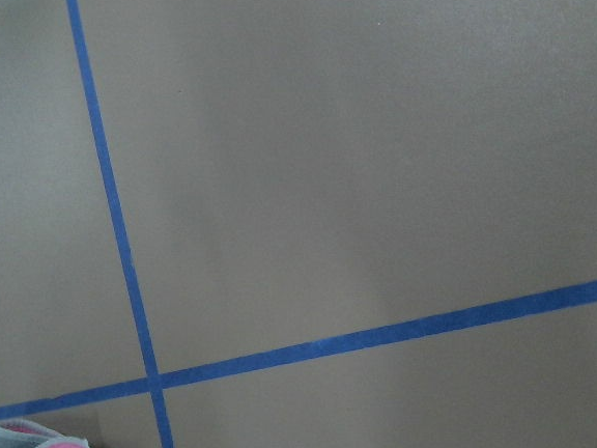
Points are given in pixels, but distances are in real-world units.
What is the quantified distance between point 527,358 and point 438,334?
0.04 m

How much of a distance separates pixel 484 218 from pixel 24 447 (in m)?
0.38

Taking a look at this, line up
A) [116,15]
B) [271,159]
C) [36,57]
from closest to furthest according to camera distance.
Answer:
1. [271,159]
2. [116,15]
3. [36,57]

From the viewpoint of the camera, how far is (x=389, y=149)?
274 millimetres

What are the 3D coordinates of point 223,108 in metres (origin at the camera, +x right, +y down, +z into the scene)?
(-0.050, -0.076, 0.314)

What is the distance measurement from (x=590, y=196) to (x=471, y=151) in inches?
2.38

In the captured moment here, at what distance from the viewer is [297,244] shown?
293 mm

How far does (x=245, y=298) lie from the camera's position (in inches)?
11.99

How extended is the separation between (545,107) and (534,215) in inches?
2.18

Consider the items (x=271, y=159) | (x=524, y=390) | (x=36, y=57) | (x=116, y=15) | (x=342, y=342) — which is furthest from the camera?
(x=36, y=57)

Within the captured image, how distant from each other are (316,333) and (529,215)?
13.4 cm

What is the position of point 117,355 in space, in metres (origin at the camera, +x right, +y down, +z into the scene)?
(-0.129, 0.094, 0.339)

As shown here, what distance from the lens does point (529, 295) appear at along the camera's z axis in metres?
0.25

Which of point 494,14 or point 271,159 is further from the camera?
point 271,159

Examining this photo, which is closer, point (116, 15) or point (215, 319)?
point (215, 319)

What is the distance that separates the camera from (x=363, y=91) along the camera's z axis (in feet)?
0.92

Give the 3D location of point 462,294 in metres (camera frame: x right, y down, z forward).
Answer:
(0.088, 0.037, 0.258)

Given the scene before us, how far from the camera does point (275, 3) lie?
0.993 ft

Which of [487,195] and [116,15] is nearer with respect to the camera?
[487,195]

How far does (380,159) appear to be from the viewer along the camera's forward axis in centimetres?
27.6

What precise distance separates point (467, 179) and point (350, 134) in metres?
0.07

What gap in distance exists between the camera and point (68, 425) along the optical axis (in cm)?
35.4

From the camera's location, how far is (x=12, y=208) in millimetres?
383
